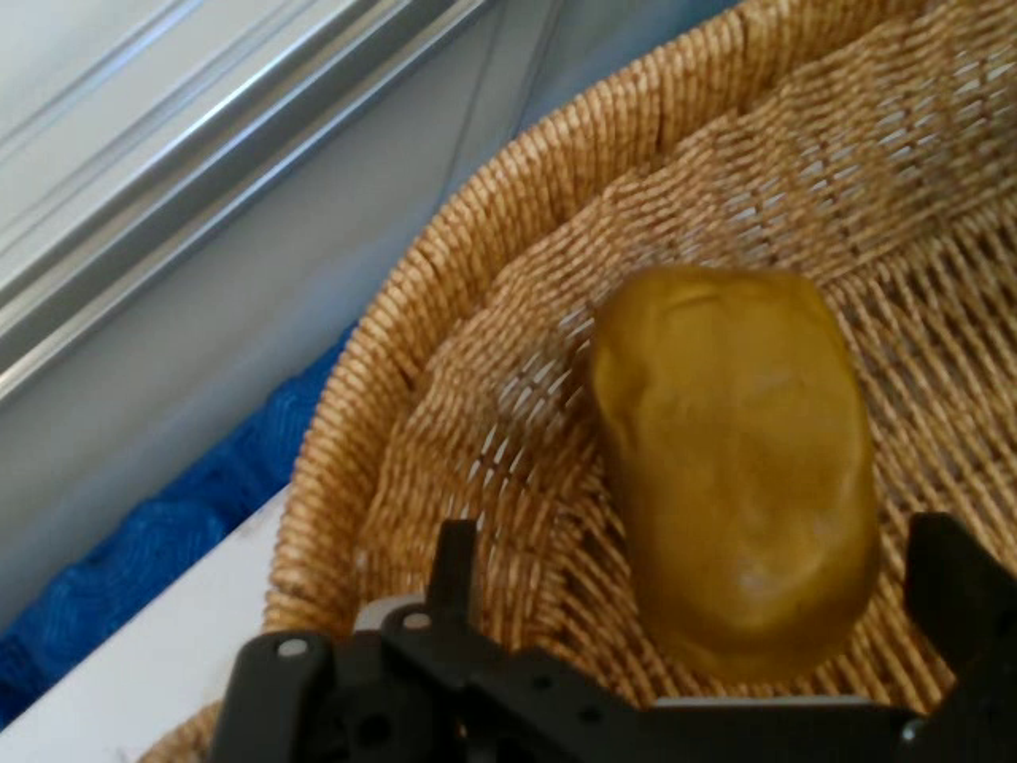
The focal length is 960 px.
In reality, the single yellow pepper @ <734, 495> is 50 mm wide.
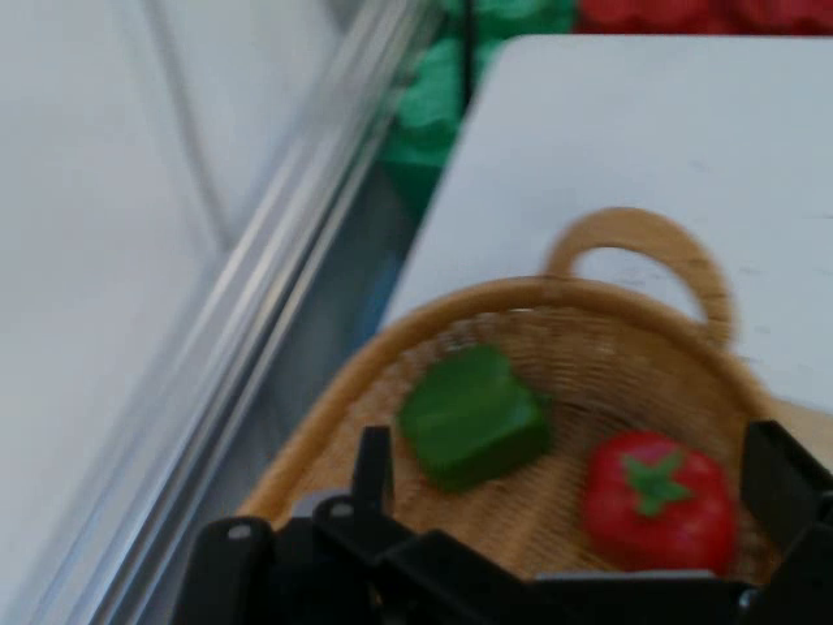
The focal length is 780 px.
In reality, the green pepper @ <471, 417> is 72 mm wide.
